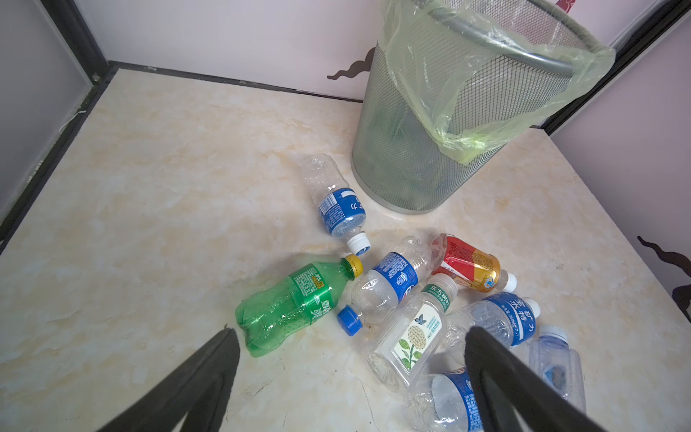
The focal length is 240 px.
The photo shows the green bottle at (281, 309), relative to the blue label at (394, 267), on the left.
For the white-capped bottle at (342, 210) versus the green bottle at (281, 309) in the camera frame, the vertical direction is up.
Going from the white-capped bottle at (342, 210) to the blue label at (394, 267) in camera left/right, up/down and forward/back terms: 7.1 cm right, 7.0 cm down and 2.3 cm back.
